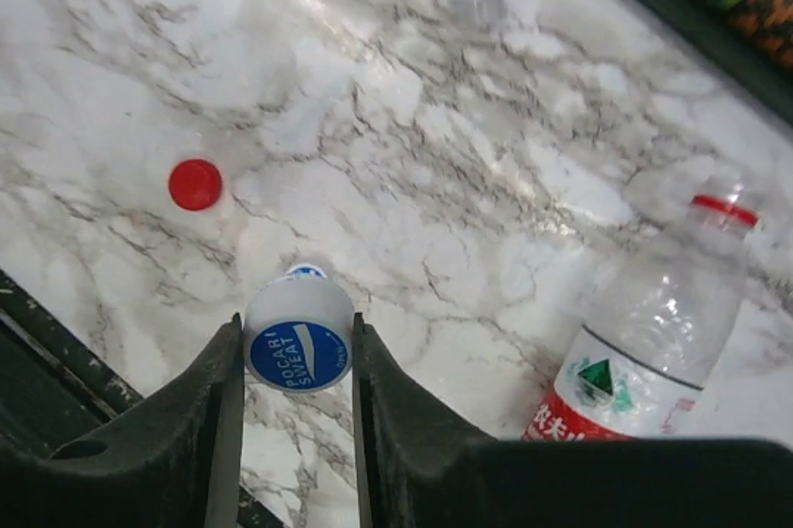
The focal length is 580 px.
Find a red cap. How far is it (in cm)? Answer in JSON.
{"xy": [195, 183], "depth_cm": 35.2}
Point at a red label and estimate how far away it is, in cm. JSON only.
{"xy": [554, 422], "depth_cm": 31.6}
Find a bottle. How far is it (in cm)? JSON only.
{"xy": [647, 348], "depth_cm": 29.0}
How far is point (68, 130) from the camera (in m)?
0.368
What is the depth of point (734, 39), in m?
0.288
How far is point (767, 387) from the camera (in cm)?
34.3
